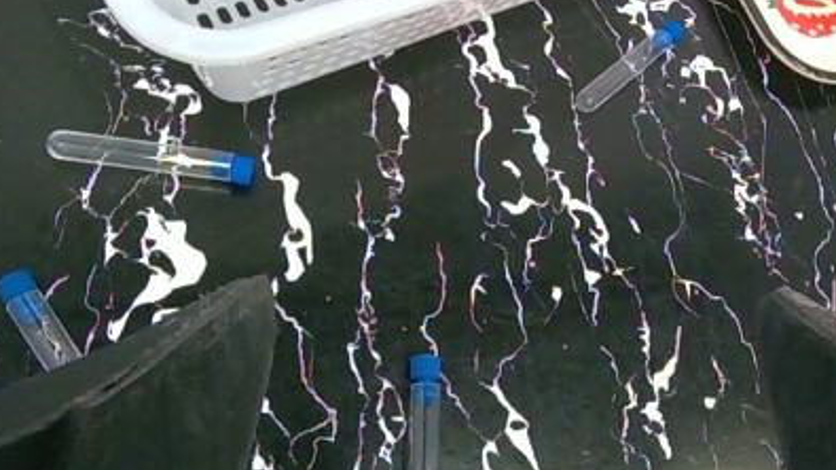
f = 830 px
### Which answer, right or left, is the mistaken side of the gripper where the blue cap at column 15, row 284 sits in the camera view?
Right

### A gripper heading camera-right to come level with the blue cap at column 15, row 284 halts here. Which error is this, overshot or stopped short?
Overshot

